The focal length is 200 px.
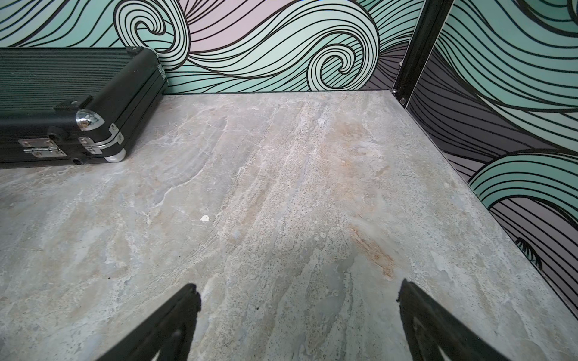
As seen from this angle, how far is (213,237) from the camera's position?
194 mm

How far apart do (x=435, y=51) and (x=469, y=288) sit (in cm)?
38.4

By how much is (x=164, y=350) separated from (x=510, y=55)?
1.417ft

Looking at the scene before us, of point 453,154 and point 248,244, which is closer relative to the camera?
point 248,244

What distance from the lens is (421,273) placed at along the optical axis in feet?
0.606

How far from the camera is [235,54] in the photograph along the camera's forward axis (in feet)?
1.242

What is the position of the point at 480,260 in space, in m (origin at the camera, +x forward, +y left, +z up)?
(0.197, -0.182, -0.075)

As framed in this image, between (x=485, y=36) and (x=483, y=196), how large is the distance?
21.6 cm

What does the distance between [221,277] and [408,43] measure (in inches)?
19.39

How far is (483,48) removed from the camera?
293 millimetres

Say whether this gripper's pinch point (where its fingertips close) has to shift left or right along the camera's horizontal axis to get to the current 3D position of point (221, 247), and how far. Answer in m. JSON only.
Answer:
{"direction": "left", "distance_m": 0.068}

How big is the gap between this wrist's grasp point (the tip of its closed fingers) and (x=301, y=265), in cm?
9.0

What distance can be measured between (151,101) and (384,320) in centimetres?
40.3

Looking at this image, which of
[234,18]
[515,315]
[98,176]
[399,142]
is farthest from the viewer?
[234,18]

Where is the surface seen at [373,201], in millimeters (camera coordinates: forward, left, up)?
(234, -91, -25)

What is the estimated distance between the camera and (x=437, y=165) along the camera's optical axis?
0.280 meters

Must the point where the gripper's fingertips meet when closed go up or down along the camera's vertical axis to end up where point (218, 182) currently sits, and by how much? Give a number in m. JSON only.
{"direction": "up", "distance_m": 0.046}

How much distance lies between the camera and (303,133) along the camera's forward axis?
0.307 metres

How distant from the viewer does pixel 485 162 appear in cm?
30.0

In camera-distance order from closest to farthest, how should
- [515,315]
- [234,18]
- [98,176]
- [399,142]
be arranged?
[515,315]
[98,176]
[399,142]
[234,18]

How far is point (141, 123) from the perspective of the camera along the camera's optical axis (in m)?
0.295

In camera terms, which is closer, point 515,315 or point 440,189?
point 515,315

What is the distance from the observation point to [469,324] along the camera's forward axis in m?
0.162

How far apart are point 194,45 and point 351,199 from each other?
1.206 feet

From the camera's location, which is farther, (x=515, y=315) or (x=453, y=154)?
(x=453, y=154)

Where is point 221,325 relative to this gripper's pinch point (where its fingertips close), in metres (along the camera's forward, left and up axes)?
(0.056, 0.055, -0.052)

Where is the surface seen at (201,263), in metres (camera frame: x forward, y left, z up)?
(0.178, 0.081, -0.070)
